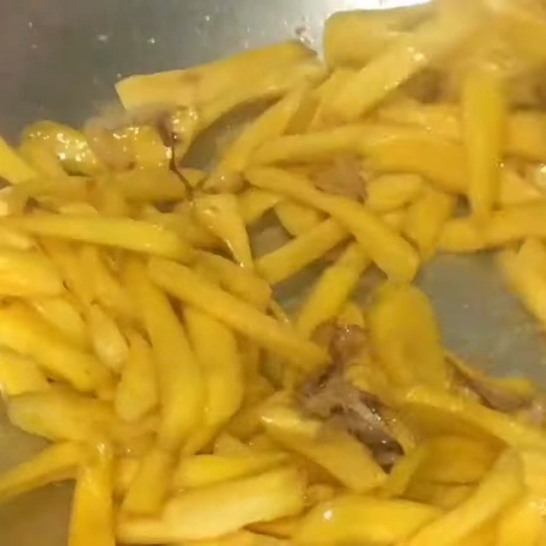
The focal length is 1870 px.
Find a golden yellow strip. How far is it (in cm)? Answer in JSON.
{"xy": [207, 78], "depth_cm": 45.8}
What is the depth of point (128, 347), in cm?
40.3
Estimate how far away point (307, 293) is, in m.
0.43
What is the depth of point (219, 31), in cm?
48.1
